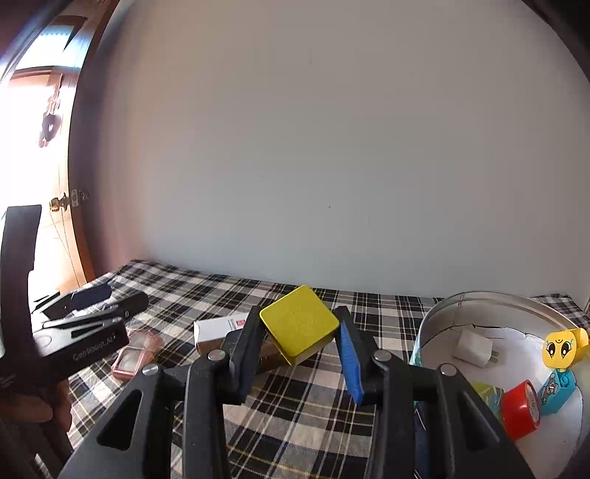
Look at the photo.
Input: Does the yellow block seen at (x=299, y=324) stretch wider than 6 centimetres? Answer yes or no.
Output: no
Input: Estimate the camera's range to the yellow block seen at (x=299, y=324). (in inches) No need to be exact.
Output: 4
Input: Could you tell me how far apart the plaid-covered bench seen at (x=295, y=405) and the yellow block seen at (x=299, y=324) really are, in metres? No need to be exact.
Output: 0.12
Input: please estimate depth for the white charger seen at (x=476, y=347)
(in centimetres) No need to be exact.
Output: 17
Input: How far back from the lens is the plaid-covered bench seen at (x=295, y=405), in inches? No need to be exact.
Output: 7
